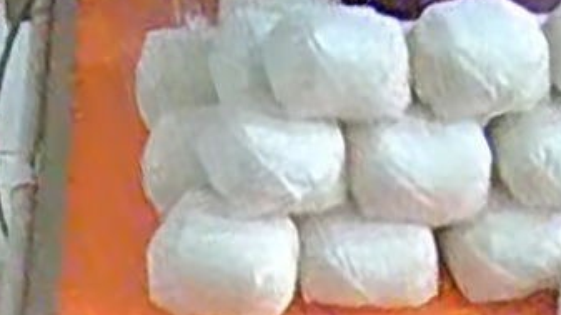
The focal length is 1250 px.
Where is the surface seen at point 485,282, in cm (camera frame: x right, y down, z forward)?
(12.3, 7.5, 76.3)

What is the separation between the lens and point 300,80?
0.743 metres

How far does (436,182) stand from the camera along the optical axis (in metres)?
0.755

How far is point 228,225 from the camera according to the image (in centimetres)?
73.5

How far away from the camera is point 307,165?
0.736m

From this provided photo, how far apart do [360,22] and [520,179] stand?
135mm

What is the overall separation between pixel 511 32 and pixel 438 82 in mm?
53

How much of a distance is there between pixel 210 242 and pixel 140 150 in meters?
0.098

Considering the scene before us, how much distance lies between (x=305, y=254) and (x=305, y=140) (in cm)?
6.7

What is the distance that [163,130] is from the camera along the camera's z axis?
0.793 meters

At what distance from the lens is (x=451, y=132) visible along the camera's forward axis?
756mm

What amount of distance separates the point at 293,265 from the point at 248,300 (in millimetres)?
34

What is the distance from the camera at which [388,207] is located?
2.461ft

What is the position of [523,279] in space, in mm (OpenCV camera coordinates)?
(147, 73, 764)

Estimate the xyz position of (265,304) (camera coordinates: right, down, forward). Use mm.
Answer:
(-9, 87, 749)

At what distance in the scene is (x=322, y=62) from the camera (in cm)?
74.5

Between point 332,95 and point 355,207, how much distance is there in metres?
0.068

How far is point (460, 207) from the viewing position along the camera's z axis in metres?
0.759
